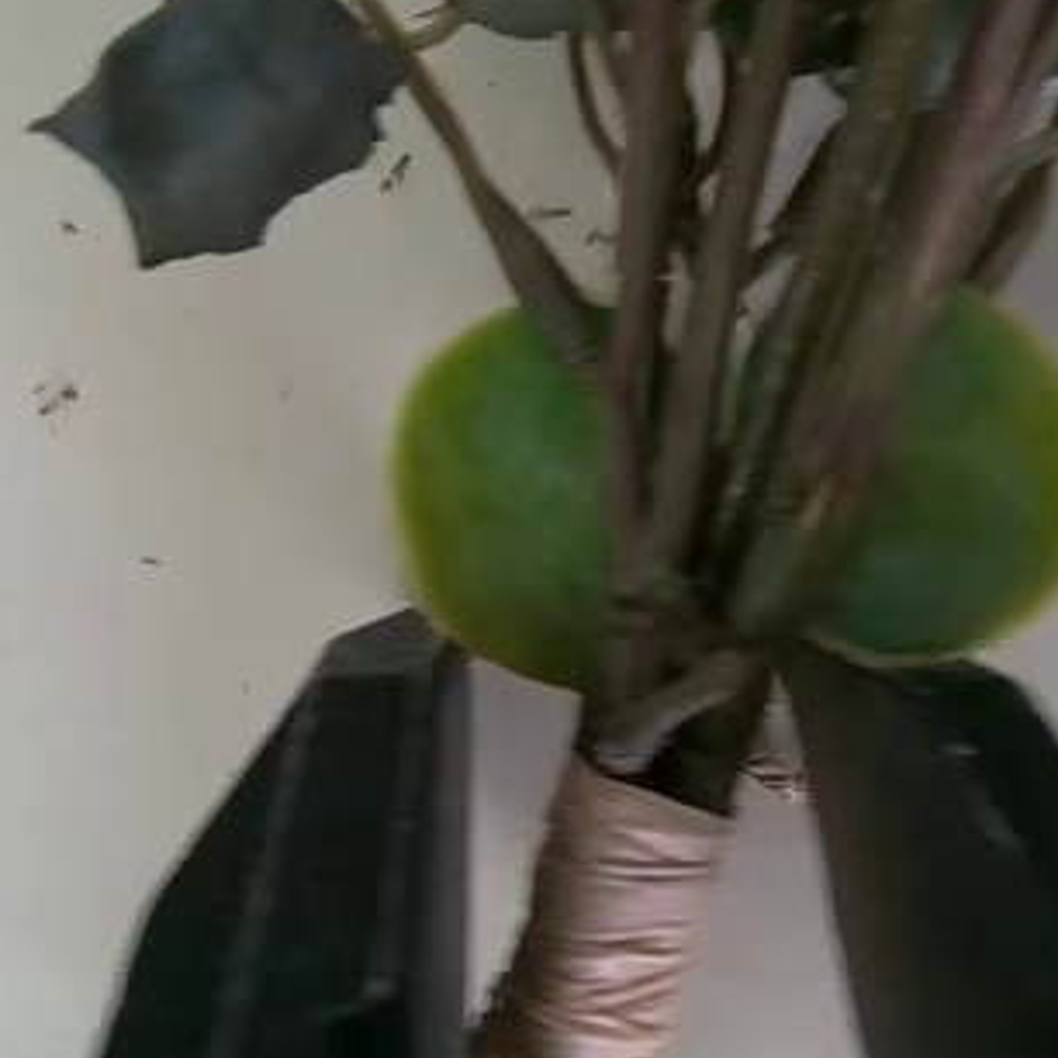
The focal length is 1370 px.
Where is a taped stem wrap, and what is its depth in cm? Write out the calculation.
Location: (599, 959)
Endpoints: (517, 950), (679, 1000)
Span in the image = √((679 - 517)² + (1000 - 950)²) = 170 px
True span ≈ 1.2 cm
Depth = focal length × true span / span in the image = 1370 × 1.2 / 170 = 9.7 cm
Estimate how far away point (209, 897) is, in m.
0.069
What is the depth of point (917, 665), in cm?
9.0
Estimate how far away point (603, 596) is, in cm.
9.1
